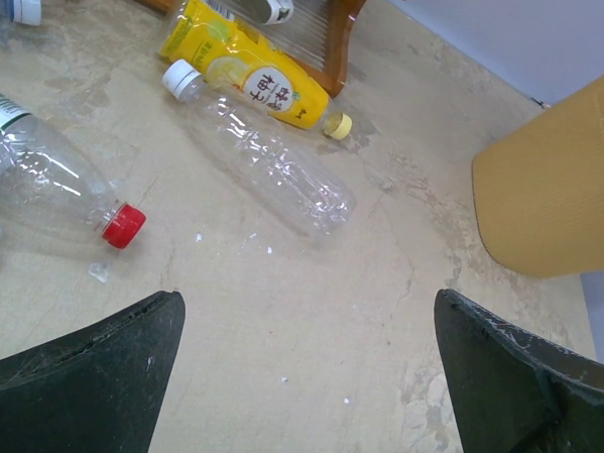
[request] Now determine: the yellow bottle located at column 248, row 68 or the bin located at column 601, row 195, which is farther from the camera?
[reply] The bin is further.
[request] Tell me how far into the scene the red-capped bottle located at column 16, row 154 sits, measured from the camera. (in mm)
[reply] It's 285 mm away.
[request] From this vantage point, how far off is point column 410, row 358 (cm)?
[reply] The camera is 48.1 cm from point column 410, row 358.
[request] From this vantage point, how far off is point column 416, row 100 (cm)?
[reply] Approximately 64.8 cm.
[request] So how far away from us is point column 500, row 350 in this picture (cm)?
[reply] Roughly 9.1 cm from the viewpoint.
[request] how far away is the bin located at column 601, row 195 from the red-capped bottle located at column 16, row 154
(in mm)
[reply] I'd say 563 mm.
